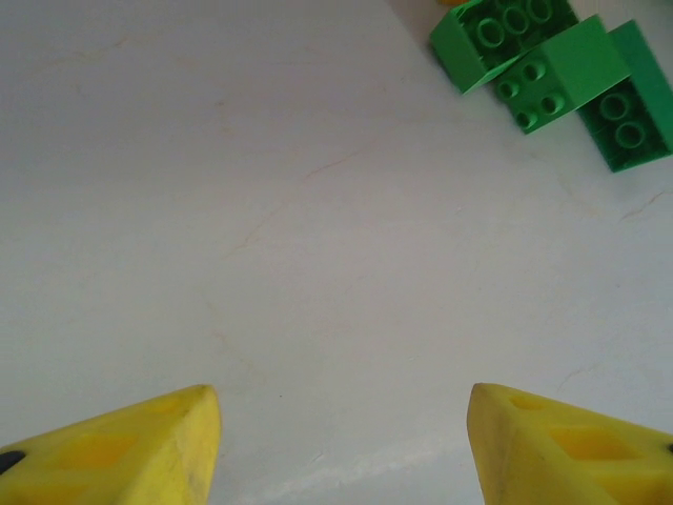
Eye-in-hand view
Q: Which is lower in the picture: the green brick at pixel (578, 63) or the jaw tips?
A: The jaw tips.
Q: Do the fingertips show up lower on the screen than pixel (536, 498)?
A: No.
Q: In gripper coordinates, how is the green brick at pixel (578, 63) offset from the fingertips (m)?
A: 0.102 meters right; 0.069 meters up; 0.126 meters forward.
